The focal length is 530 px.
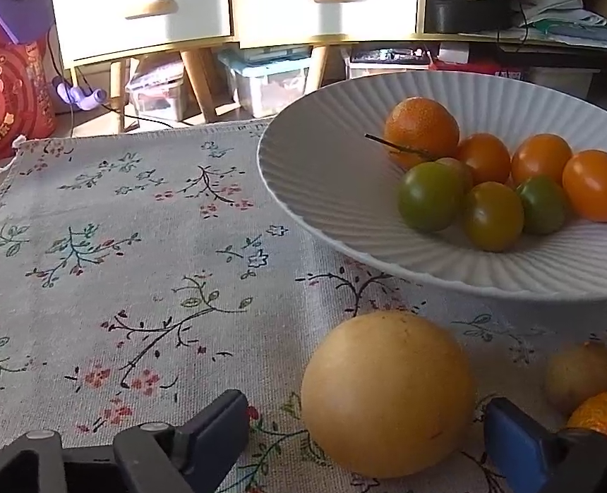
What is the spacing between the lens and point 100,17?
0.959 meters

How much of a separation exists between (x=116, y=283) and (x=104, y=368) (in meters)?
0.048

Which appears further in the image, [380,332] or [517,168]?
[517,168]

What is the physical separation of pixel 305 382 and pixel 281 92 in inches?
42.55

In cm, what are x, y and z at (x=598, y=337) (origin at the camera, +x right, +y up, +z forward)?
(11.4, -3.4, 17.9)

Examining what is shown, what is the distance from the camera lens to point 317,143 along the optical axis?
25.2 cm

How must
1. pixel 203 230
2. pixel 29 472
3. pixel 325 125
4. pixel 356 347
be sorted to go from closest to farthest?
pixel 29 472, pixel 356 347, pixel 203 230, pixel 325 125

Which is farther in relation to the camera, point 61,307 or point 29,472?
point 61,307

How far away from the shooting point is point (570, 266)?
0.605ft

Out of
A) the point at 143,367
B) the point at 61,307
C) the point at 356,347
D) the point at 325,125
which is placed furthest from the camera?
the point at 325,125

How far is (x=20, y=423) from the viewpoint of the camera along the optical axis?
6.16 inches

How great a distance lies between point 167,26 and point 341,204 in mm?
941

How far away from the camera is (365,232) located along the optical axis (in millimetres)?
198

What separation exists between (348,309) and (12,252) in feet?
0.563

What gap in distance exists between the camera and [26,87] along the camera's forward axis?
1.095 meters

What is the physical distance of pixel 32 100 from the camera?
111.9cm

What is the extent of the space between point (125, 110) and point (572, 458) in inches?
48.28

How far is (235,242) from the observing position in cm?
23.2

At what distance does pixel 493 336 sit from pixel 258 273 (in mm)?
98

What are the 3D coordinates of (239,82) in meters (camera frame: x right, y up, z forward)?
(-0.152, 0.377, 1.165)

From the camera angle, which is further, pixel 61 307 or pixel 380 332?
pixel 61 307

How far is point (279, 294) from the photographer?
0.206 meters

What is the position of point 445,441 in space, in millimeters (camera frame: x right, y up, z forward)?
(38, -53, 131)
